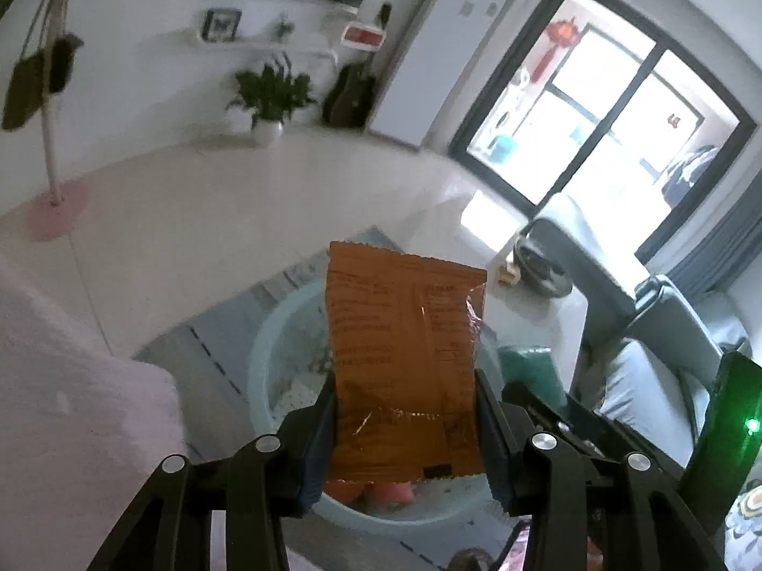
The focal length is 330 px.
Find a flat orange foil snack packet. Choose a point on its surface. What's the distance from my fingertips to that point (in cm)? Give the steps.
Where the fingertips would meet: at (406, 384), depth ≈ 13.1 cm
Flat orange foil snack packet: at (403, 368), depth ≈ 10.6 cm
Forward = object depth - fingertip depth = 10.6 - 13.1 = -2.5 cm
Right of the fingertips ≈ -0.1 cm
Down from the fingertips ≈ -1.2 cm
Distance = sqrt(forward^2 + right^2 + down^2) = sqrt((-2.5)^2 + (-0.1)^2 + (-1.2)^2) = 2.8 cm
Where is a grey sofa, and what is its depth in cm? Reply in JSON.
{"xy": [660, 352], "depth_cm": 126.4}
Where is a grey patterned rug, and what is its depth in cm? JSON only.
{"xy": [204, 330], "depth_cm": 47.5}
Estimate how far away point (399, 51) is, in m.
1.935
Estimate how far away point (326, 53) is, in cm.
157.3
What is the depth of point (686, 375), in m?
1.158
